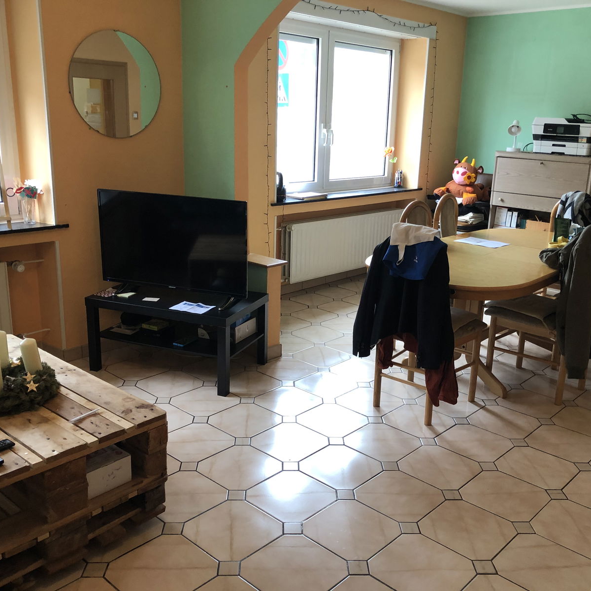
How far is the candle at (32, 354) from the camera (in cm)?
251.1
